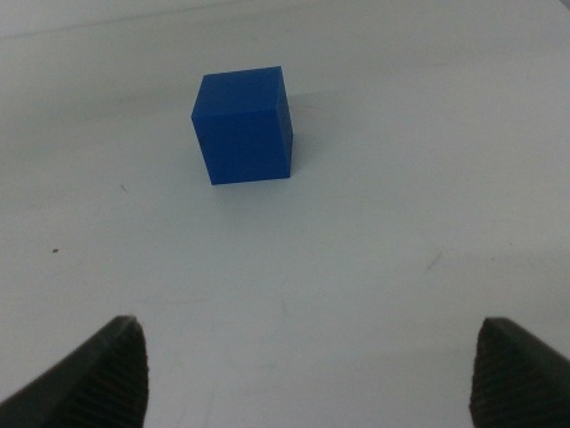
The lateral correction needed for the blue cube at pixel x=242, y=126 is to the left.
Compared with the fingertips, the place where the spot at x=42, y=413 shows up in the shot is lower.
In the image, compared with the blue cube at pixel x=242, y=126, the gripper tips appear lower.
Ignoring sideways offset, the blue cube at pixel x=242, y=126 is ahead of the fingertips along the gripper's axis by 231 millimeters.
